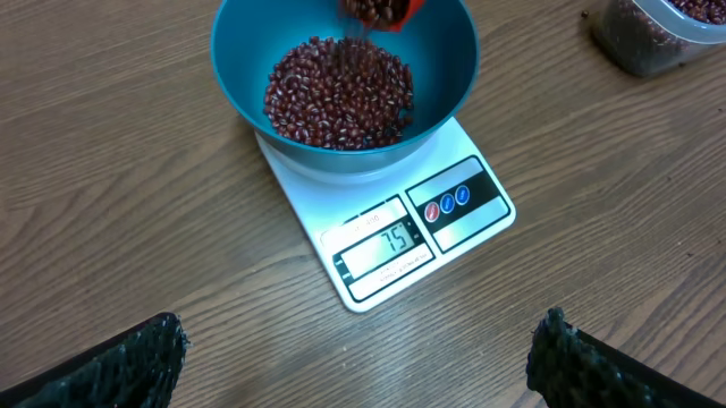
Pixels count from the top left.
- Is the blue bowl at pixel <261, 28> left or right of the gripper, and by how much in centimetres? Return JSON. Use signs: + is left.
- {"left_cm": 7.4}
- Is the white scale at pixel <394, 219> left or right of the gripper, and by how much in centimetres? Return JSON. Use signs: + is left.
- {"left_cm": -2.2}
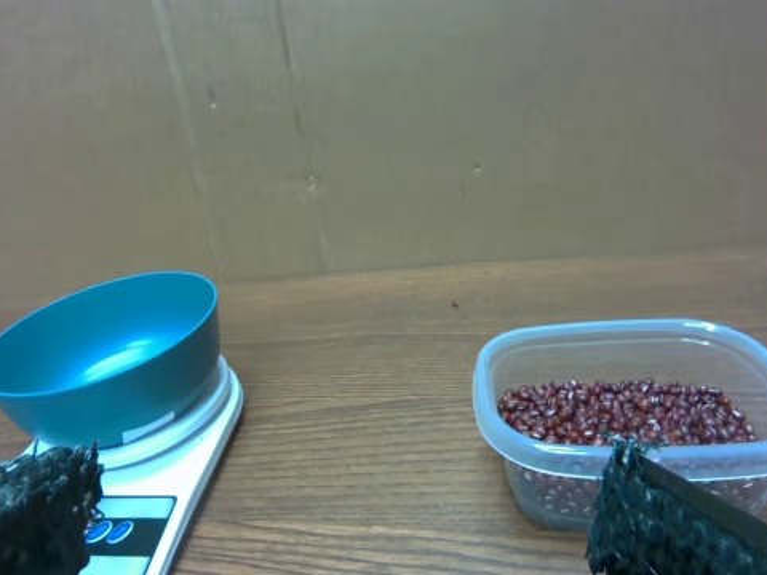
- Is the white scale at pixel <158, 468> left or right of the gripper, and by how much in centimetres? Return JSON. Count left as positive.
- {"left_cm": 12.9}
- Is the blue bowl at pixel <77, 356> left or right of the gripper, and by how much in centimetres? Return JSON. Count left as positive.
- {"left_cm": 23.0}
